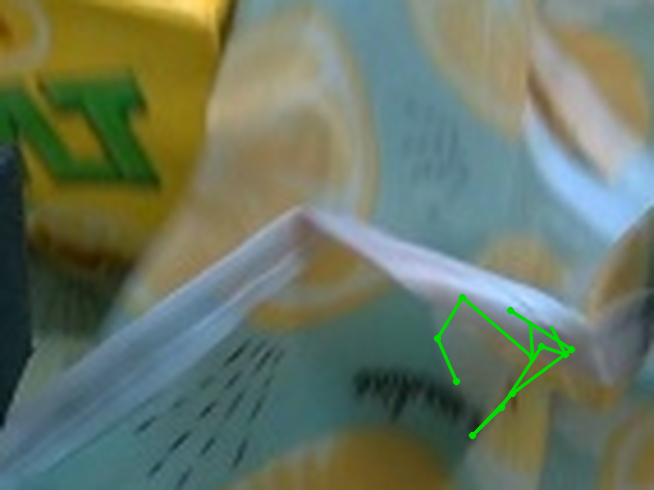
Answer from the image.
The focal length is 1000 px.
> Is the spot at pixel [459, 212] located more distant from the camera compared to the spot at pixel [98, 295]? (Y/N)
N
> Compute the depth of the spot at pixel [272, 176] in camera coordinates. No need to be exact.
12cm
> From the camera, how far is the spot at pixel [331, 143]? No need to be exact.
13cm
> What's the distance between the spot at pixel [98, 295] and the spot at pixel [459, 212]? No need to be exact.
10cm
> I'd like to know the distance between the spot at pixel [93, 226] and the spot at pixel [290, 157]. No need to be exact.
7cm
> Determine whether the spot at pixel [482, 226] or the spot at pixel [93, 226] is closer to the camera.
The spot at pixel [482, 226]
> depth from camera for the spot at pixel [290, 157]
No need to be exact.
12cm
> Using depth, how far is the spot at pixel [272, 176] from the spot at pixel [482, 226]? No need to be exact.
3cm
